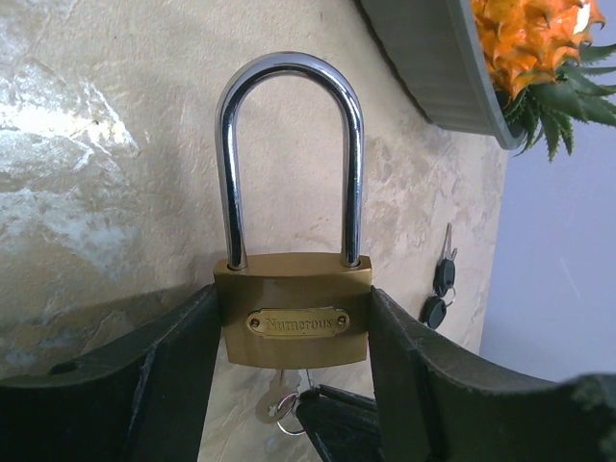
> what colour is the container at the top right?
grey
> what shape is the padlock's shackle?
it's a long, narrow upside-down u.
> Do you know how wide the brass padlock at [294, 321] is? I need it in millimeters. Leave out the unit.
45
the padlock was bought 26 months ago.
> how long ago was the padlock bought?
26 months ago
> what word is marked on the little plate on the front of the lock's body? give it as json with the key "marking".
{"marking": "Numerous"}
